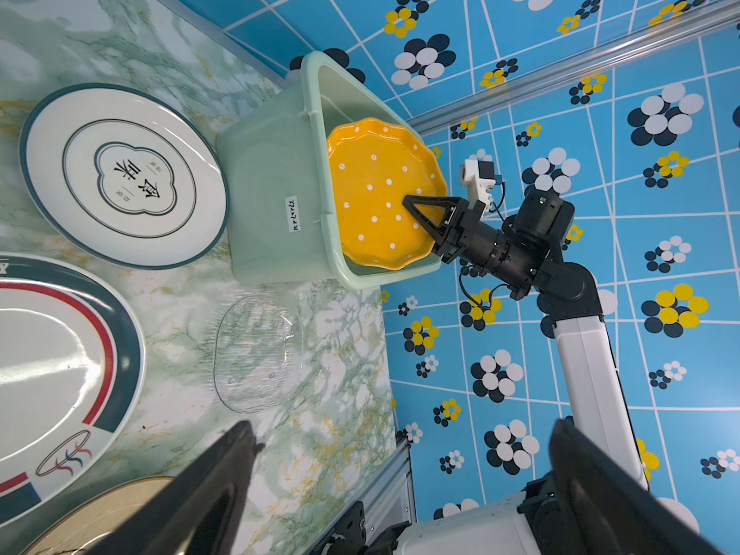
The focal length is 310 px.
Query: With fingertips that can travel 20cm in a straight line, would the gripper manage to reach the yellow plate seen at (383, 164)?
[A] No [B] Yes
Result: A
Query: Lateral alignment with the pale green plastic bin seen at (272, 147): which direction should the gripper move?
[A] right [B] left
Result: B
